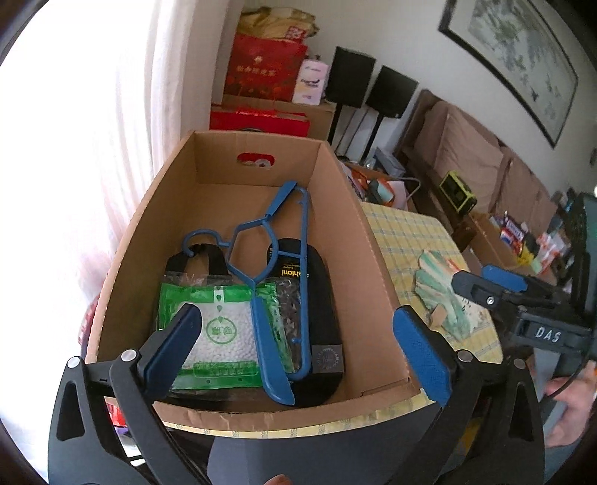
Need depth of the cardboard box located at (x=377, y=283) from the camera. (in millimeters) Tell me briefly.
Its depth is about 195 mm.
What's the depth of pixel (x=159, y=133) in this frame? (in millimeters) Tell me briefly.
The camera is 282 mm from pixel (x=159, y=133).
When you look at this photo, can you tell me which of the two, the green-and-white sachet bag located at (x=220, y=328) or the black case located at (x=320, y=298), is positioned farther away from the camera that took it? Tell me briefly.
The black case is more distant.
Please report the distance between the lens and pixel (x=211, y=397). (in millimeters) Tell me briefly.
It's 170 mm away.
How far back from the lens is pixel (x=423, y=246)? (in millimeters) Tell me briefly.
Depth: 430 mm.
